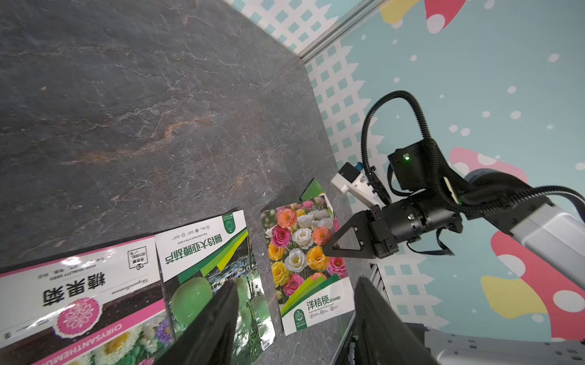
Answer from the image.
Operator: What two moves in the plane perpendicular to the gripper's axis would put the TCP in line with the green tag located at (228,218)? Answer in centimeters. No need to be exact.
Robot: Left: 9 cm; down: 9 cm.
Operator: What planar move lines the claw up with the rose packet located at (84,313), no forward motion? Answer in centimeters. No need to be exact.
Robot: Left: 16 cm; down: 7 cm.
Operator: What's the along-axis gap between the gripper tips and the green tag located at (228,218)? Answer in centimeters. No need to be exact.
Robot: 17 cm.
